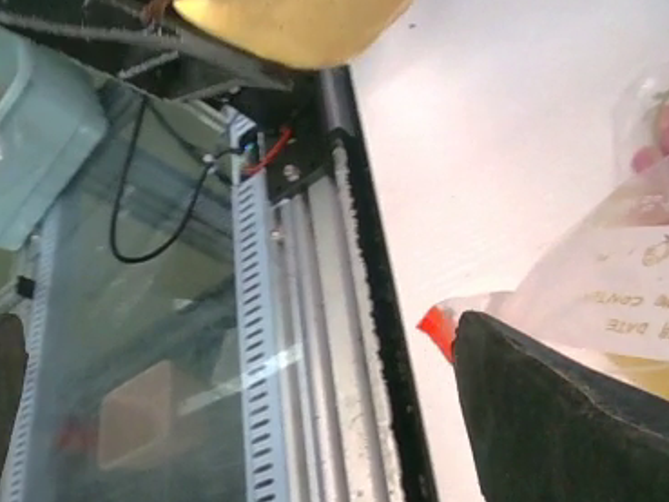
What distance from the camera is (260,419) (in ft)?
1.73

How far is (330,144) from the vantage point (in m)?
0.60

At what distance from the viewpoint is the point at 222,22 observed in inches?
7.58

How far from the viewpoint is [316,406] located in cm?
49.8

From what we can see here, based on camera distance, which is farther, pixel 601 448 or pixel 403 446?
pixel 403 446

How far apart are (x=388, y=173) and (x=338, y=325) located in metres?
0.12

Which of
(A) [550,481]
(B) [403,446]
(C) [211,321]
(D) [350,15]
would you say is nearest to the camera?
(A) [550,481]

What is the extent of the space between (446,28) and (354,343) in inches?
10.24

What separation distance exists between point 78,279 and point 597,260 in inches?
26.72

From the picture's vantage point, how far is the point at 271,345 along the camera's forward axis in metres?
0.55

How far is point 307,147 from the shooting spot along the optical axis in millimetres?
614

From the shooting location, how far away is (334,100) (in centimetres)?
61.9

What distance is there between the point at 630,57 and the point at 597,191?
0.09 metres

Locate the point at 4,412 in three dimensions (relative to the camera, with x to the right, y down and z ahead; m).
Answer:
(-0.062, 0.031, 0.127)

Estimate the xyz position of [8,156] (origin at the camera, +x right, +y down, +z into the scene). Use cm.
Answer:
(-42.3, -12.2, 87.2)

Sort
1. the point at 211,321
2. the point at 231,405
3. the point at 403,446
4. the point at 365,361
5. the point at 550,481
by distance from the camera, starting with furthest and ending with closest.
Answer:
the point at 211,321, the point at 231,405, the point at 365,361, the point at 403,446, the point at 550,481

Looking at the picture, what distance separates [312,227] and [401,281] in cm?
11.2

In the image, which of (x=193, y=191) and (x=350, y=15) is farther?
(x=193, y=191)

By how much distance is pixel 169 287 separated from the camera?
68.1cm

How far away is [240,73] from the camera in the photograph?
0.735 ft

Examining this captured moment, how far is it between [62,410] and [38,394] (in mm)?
66

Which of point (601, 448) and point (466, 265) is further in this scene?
point (466, 265)

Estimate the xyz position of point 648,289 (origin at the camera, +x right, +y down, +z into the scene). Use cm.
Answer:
(10.1, 1.2, 24.4)
